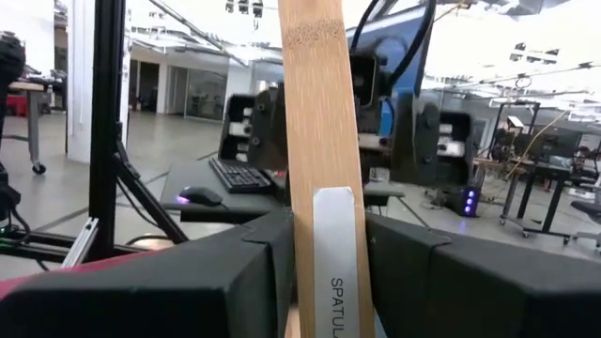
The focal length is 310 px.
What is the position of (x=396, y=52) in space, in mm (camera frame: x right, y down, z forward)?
(268, -328, 842)

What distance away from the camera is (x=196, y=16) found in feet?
16.727

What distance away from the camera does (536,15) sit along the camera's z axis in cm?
448.3

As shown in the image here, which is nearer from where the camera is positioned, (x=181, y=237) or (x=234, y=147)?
(x=234, y=147)

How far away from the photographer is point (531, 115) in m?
4.285

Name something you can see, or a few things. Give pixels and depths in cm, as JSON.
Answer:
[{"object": "light wooden spatula", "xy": [319, 112], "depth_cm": 10.6}]

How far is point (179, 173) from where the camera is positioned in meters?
1.117

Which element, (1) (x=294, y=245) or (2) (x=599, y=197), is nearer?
(1) (x=294, y=245)

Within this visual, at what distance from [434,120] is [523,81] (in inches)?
230.90

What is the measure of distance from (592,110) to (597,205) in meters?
1.363

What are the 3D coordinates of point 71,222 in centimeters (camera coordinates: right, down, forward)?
(-183.7, 42.9, 241.0)

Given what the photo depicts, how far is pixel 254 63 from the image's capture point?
5372 millimetres

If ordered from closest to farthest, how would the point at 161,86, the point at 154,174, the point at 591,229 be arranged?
1. the point at 154,174
2. the point at 591,229
3. the point at 161,86

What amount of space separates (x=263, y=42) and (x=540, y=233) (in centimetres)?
503.2

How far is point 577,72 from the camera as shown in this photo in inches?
172.46

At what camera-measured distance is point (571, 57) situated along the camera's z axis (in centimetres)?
443.6

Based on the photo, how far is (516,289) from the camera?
4.0cm

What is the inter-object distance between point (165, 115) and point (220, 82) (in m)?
1.185
